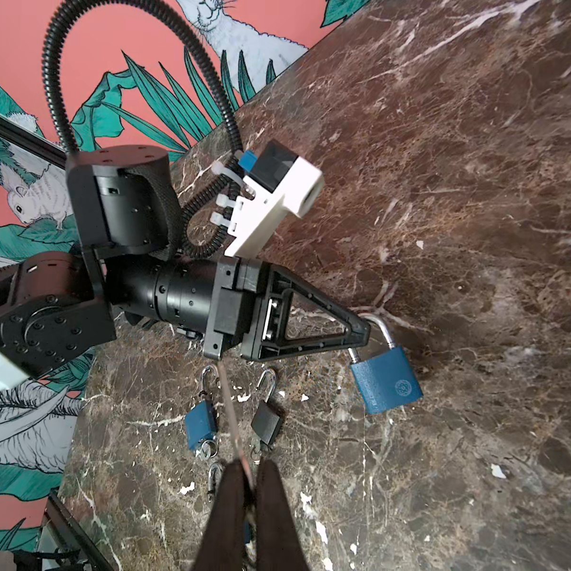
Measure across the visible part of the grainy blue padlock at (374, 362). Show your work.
Physical span ≈ 3.8 cm
Edges: (352, 370), (403, 352)
Span in the image = sqrt((403 - 352)^2 + (370 - 352)^2) = 54 px
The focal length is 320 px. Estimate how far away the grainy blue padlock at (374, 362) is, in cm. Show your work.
Distance from the camera = focal length * physical span / span in the image = 320 * 3.8 / 54 = 22.5 cm
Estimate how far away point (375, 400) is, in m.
0.23
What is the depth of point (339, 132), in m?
0.37
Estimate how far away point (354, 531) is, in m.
0.24
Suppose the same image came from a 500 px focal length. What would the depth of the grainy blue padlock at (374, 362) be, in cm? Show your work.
Distance from the camera = focal length * physical span / span in the image = 500 * 3.8 / 54 = 35.2 cm
